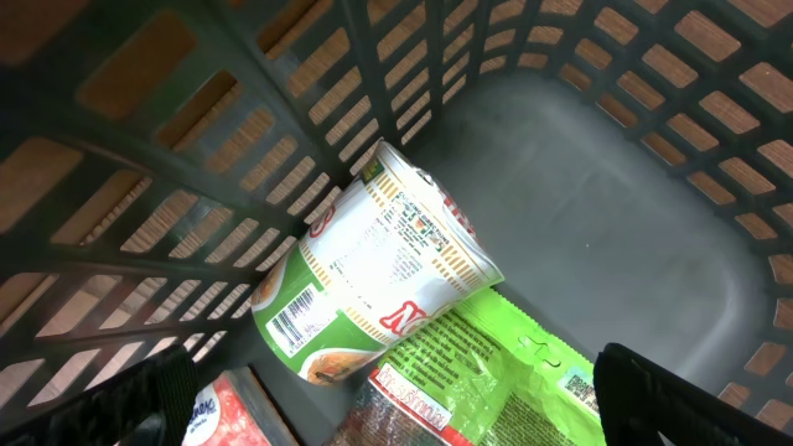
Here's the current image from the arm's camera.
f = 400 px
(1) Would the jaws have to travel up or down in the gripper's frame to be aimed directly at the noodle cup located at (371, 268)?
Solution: down
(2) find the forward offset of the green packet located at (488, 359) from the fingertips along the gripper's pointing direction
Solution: about 105 millimeters
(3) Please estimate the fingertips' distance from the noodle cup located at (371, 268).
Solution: about 88 millimeters
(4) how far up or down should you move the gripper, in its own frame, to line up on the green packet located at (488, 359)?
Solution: down 102 millimeters
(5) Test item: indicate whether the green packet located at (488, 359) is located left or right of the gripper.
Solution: right
